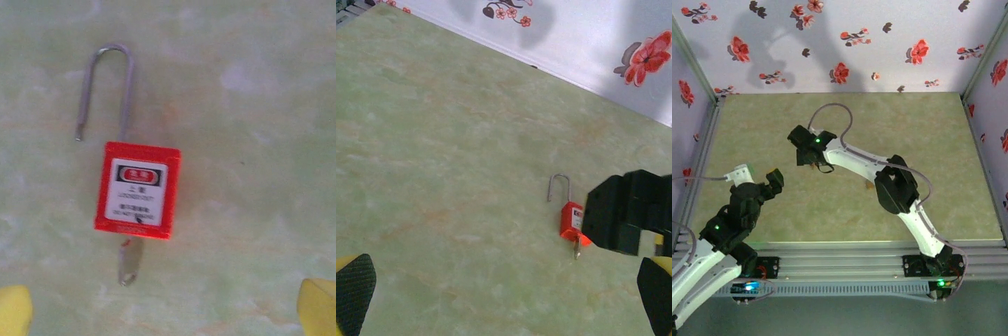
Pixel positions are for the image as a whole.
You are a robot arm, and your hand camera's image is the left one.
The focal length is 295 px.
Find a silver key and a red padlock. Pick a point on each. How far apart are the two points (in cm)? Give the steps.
Silver key: pixel (128, 264), depth ≈ 16.3 cm
Red padlock: pixel (138, 191), depth ≈ 14.5 cm
Gap in the image plane ≈ 4.2 cm
Depth gap = 16.3 - 14.5 = 1.8 cm
Straight-line distance = √(gap in the image plane² + depth gap²) = √(4.2² + 1.8²) = 4.6 cm
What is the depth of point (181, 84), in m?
0.167
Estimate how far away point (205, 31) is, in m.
0.168
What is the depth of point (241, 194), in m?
0.162
